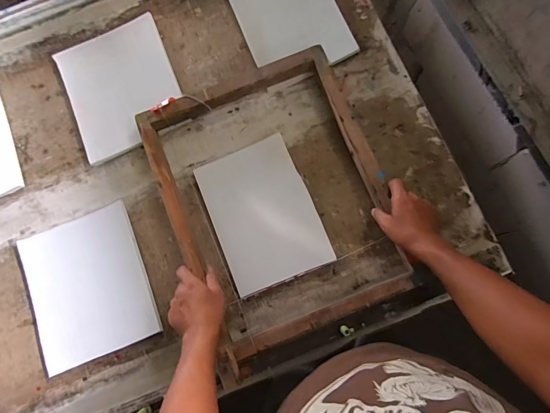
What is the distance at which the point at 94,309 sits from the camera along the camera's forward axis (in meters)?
0.695

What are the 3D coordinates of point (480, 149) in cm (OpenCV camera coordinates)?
(61.2, -17.0, 109.2)

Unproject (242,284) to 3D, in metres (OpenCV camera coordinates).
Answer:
(-0.060, 0.146, 0.688)

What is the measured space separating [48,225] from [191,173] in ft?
0.994

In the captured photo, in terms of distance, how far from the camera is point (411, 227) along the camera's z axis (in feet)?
1.961

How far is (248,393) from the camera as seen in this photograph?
0.634m

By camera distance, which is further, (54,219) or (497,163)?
(497,163)

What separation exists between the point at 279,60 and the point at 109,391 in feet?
2.314

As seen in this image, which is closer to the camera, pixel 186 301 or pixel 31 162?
pixel 186 301

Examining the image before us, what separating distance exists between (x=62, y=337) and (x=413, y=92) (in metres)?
0.836

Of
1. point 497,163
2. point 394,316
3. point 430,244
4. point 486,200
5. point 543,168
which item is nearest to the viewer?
point 430,244

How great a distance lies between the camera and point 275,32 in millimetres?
770

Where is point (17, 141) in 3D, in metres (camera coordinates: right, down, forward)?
(-0.535, -0.136, 0.763)

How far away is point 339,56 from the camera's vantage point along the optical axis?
2.481 ft

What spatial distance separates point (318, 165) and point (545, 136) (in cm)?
61.3

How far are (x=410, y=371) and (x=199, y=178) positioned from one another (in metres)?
0.488

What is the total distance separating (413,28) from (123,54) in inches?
34.21

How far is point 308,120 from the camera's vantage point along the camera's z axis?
2.475 ft

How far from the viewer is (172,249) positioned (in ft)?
2.365

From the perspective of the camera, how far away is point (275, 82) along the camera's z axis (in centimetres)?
73.4

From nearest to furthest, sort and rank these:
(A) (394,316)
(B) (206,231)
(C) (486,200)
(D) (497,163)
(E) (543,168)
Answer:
1. (A) (394,316)
2. (B) (206,231)
3. (E) (543,168)
4. (D) (497,163)
5. (C) (486,200)

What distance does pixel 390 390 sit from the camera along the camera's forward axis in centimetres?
40.9
